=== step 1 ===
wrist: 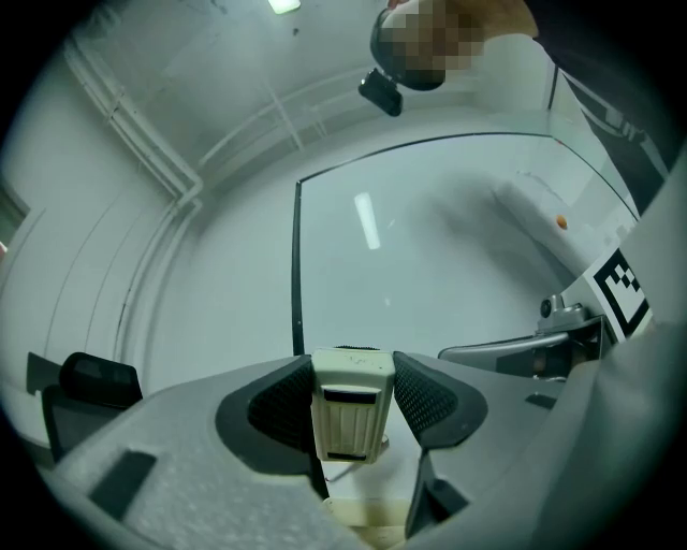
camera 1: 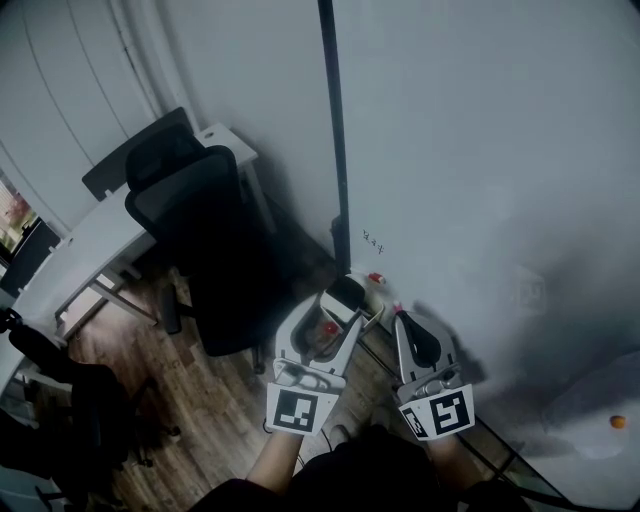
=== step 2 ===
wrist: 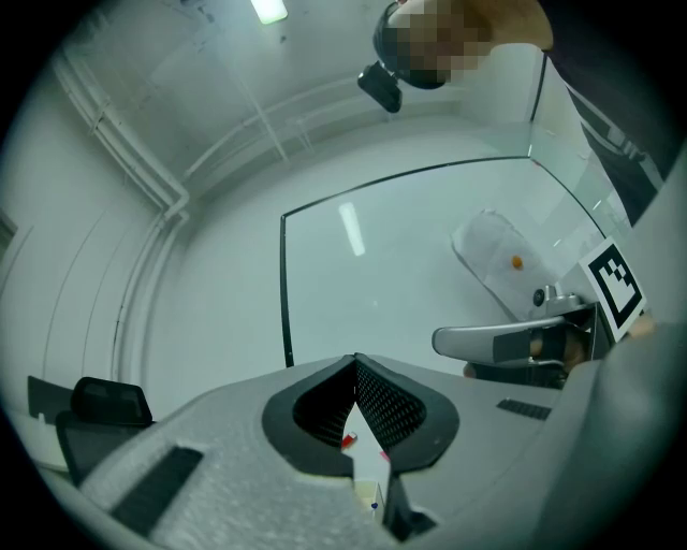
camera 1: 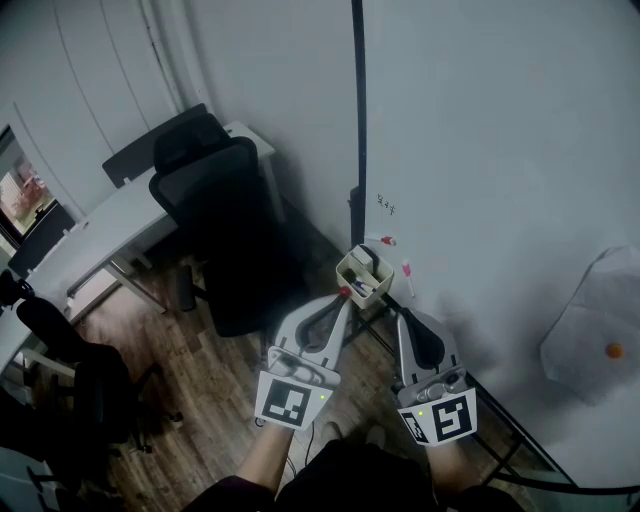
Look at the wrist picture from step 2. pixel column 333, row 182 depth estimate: 1.044 m
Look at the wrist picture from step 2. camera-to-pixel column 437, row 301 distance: 0.293 m
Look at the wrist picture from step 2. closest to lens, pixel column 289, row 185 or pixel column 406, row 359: pixel column 406, row 359
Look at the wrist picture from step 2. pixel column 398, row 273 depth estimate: 0.337 m
